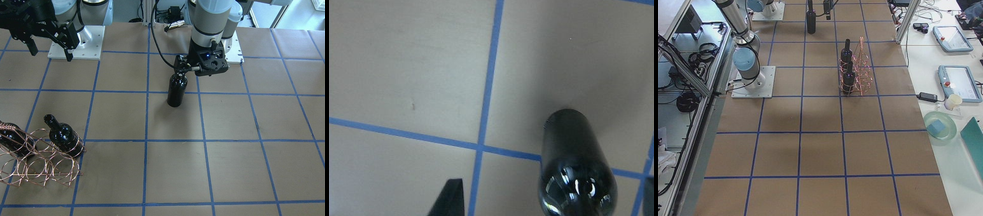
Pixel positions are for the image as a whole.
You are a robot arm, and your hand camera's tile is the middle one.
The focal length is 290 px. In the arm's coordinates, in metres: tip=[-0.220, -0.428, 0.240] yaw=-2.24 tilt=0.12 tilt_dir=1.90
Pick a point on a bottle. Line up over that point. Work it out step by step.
Bottle: at (574, 174)
Spot straight below the gripper: (548, 85)
Offset right in the picture ≈ 0.022 m
Offset up in the picture ≈ -0.045 m
Picture right, in the arm's axes = (cos(yaw), sin(yaw)) = (cos(-2.24), sin(-2.24)) = (-0.620, -0.784)
Picture up, in the arm's axes = (-sin(yaw), cos(yaw)) = (0.784, -0.620)
Move = offset right × picture right + offset up × picture up = 0.022 × (-0.620, -0.784) + (-0.045) × (0.784, -0.620) = (-0.049, 0.011) m
New position = tip + move = (-0.220, -0.428) + (-0.049, 0.011) = (-0.269, -0.417) m
Length of the move = √((-0.049)² + 0.011²) = 0.050 m
Lined up to begin with (within 0.02 m)? 0.050 ≥ 0.02, so no
